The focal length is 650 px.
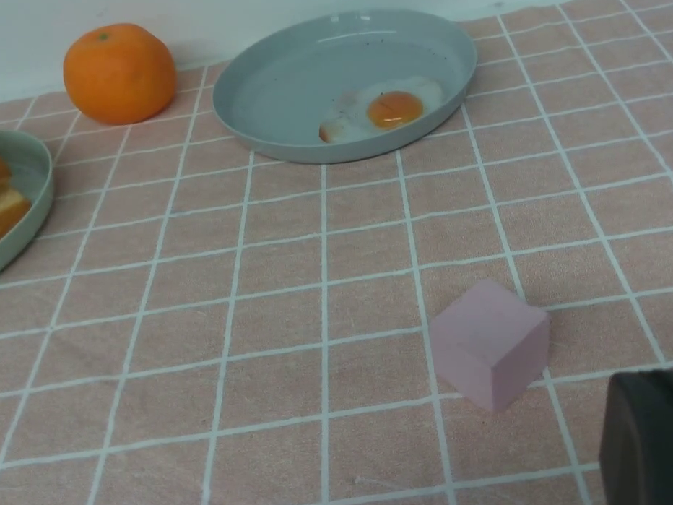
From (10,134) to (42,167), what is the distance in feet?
0.160

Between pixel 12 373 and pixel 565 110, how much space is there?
0.351 m

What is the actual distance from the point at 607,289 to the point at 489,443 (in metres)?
0.100

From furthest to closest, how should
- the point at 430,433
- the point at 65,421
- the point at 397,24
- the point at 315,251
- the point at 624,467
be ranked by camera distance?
1. the point at 397,24
2. the point at 315,251
3. the point at 65,421
4. the point at 430,433
5. the point at 624,467

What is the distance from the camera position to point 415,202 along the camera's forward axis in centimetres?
37.6

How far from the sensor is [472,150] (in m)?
0.403

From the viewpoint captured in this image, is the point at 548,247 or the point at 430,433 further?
the point at 548,247

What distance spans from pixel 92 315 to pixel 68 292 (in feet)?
0.091

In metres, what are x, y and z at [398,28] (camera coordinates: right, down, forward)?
(0.050, -0.178, 0.521)

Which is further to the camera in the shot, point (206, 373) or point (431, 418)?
point (206, 373)

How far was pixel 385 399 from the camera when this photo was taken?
28.2cm

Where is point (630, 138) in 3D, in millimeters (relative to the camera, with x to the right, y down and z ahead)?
(175, -68, 381)

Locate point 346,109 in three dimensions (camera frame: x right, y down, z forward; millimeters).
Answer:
(7, -97, 448)

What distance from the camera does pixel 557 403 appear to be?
26.3 cm

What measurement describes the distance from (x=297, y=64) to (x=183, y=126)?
103mm

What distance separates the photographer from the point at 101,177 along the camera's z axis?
1.507 feet

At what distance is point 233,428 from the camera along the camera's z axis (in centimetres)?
28.9

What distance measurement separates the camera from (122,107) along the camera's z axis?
49.0cm

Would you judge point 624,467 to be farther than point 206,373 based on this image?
No

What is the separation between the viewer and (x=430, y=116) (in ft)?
1.340

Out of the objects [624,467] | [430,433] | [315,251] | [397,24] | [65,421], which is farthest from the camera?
[397,24]

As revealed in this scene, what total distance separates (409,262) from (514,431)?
112mm

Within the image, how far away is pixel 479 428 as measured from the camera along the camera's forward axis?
0.861 feet
